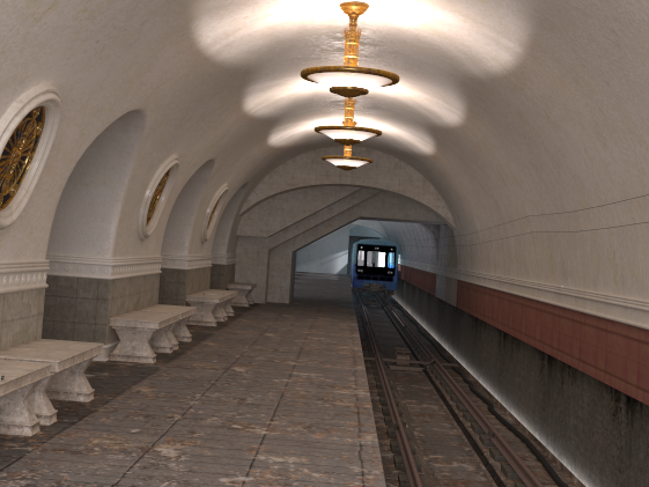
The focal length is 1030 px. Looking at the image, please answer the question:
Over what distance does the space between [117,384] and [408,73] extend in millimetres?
5909

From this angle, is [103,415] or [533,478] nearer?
[103,415]

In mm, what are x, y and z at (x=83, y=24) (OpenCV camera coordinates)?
(-1813, -1646, 7575)

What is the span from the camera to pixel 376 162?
24719 millimetres

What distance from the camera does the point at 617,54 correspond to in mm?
8016

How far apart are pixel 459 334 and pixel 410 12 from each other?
15795 millimetres

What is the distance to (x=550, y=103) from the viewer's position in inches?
419

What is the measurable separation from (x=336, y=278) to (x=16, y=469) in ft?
155

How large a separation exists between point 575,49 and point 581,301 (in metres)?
4.34

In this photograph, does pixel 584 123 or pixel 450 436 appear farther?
pixel 450 436

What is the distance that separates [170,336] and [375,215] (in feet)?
45.0

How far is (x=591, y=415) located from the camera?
11978 mm

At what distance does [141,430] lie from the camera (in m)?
8.06

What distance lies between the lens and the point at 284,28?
11103 millimetres

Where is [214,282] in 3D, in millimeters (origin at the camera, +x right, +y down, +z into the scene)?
(-2598, 923, 24235)

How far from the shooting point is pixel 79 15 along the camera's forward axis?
7.36 meters

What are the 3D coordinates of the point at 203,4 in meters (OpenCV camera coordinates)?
(-1.09, -2.14, 9.04)

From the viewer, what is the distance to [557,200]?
1285 cm

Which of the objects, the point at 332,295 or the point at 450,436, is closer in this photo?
the point at 450,436

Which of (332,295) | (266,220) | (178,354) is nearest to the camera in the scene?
(178,354)

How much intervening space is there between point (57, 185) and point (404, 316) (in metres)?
33.4

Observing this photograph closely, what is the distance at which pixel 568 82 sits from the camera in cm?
960

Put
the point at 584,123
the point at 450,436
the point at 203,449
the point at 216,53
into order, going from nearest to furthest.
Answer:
the point at 203,449 → the point at 584,123 → the point at 216,53 → the point at 450,436
